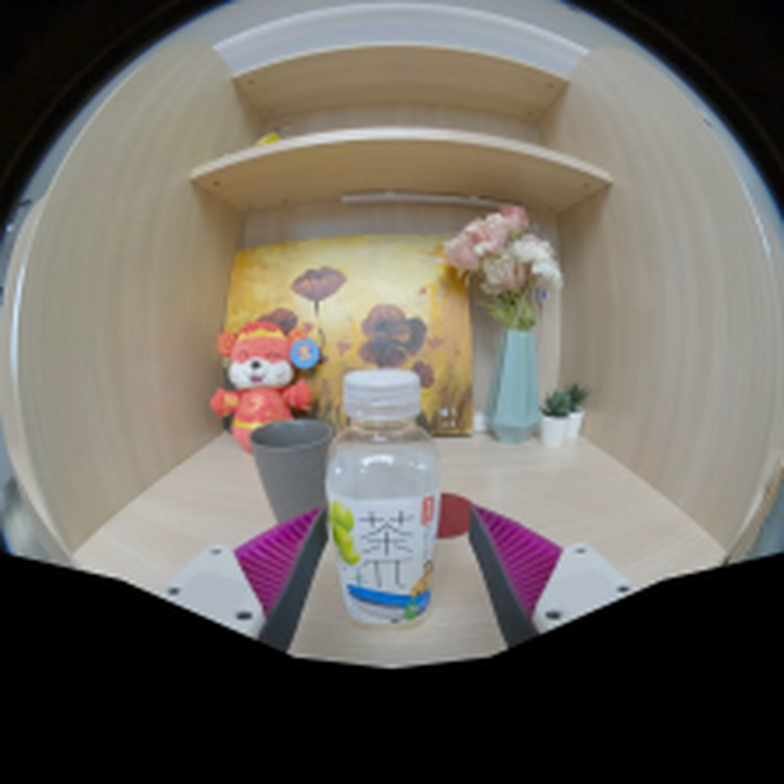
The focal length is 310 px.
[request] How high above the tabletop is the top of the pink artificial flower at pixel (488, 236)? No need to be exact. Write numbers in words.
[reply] thirty-eight centimetres
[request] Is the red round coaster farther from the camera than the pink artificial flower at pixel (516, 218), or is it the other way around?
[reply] the pink artificial flower
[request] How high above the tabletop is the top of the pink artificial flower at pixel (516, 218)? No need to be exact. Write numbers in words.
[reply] forty-one centimetres
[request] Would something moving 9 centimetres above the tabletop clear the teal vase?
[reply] no
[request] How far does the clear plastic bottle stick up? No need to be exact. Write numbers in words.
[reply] eighteen centimetres
